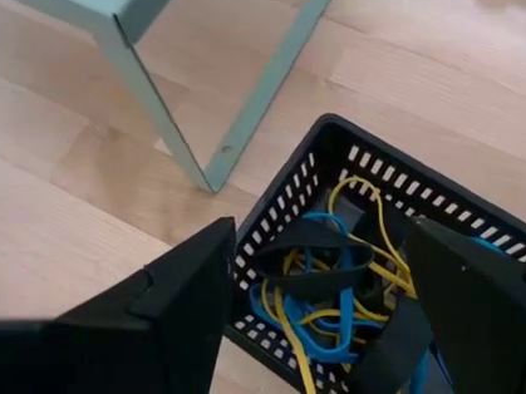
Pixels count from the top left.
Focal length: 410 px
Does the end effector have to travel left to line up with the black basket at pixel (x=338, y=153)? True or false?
false
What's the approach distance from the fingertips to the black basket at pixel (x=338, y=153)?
10.9 cm or so.
